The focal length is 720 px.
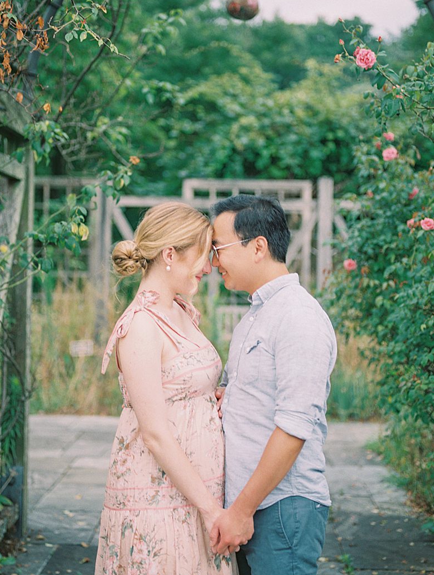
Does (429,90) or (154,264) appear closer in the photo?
(154,264)

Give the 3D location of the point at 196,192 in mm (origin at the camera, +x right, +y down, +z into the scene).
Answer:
(-249, -1159, 8823)

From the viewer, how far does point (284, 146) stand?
834cm

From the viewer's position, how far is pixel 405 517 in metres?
4.21

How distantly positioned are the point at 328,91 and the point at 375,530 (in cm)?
818

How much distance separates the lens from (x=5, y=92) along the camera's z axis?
10.1 ft

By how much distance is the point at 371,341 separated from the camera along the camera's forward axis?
4150 mm

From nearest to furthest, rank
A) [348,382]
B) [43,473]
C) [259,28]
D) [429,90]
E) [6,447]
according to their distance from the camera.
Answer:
[429,90] < [6,447] < [43,473] < [348,382] < [259,28]

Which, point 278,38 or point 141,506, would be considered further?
point 278,38

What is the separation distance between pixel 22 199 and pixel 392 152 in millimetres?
1906

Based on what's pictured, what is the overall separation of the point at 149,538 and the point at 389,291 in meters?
2.32

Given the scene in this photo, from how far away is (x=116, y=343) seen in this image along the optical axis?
6.49 feet

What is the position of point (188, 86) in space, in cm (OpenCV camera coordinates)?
(-49, -341, 1217)

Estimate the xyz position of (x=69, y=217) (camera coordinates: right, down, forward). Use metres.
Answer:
(-0.58, -0.27, 2.82)

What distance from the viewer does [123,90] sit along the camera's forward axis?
6.29 metres

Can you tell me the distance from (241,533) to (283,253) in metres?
0.75

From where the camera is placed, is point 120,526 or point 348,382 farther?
point 348,382

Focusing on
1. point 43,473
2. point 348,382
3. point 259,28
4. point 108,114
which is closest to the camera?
point 43,473

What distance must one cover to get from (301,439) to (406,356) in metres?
1.80

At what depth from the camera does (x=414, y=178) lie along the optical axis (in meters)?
3.83

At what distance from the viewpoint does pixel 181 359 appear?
6.49ft

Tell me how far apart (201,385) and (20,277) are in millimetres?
2233

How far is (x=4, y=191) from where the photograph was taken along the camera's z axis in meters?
3.53
